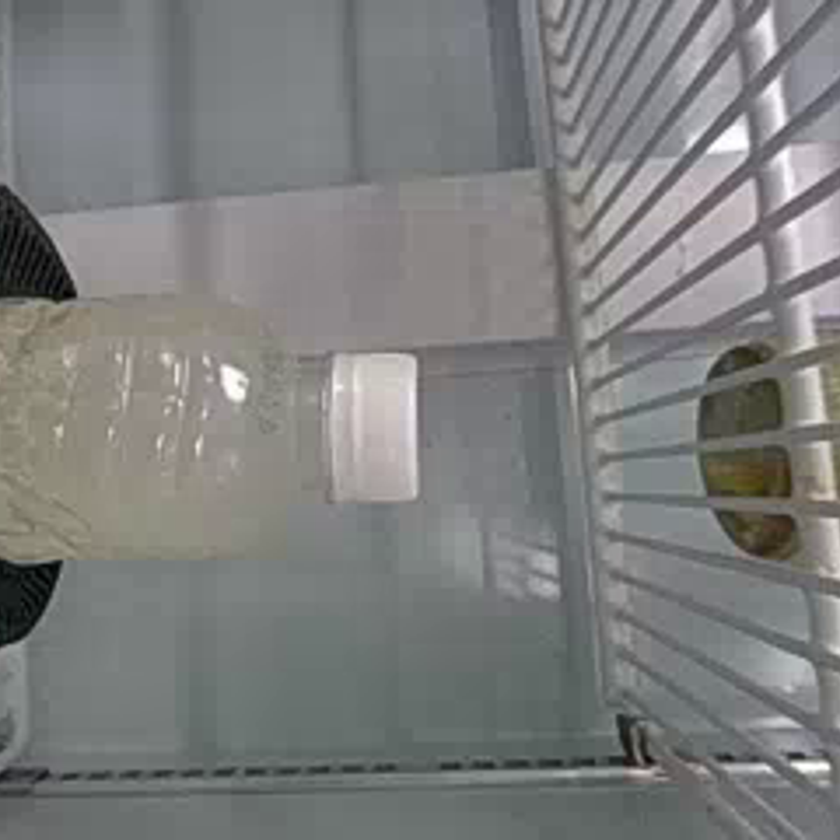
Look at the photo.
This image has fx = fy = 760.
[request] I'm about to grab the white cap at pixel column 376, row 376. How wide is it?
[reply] Approximately 1.6 centimetres
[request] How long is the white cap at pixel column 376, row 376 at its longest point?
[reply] Approximately 2.8 centimetres
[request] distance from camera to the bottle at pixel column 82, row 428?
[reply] Approximately 14.1 centimetres
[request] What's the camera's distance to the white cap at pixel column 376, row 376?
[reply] Approximately 14.7 centimetres
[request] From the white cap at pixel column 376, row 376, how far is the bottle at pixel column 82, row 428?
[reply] Approximately 5.6 centimetres
